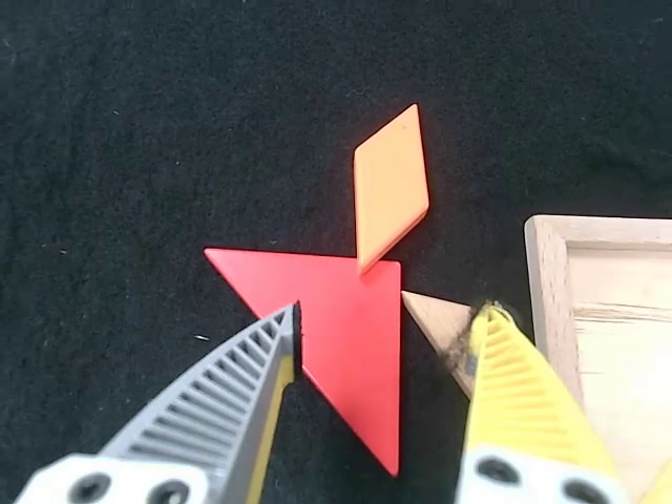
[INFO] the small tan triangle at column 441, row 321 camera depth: 16.4 cm
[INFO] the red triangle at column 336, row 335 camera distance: 16.2 cm
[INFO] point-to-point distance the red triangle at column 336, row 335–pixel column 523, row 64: 13.9 cm
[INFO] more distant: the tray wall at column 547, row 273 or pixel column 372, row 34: Pixel column 372, row 34
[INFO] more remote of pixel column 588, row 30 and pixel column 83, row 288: Pixel column 588, row 30
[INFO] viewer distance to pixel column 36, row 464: 15.0 cm
